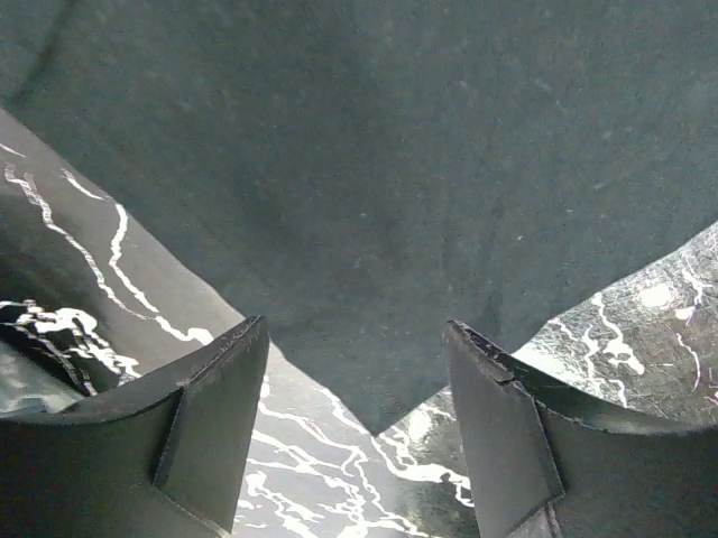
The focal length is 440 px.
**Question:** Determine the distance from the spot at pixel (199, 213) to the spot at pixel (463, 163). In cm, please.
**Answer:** 11.0 centimetres

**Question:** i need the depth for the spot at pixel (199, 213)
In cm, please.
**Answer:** 18.4 centimetres

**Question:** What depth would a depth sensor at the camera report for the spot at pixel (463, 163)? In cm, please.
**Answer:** 16.8 centimetres

